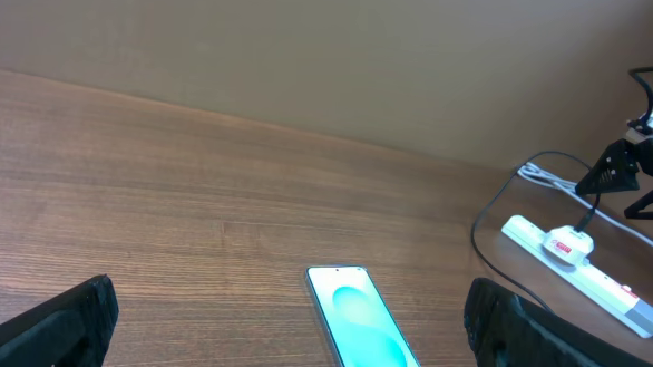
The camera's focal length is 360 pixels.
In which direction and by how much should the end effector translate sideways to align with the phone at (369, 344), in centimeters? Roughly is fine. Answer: right 6
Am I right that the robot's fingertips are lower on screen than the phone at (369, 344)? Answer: no
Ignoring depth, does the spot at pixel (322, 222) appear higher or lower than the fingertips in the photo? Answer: higher
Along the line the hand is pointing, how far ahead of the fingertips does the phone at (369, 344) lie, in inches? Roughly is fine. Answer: 5
